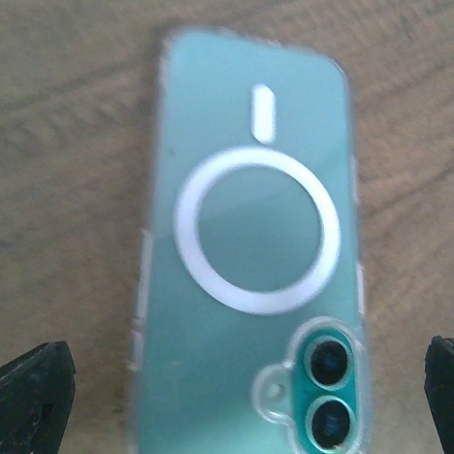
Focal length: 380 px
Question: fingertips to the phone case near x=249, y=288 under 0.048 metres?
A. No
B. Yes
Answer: B.

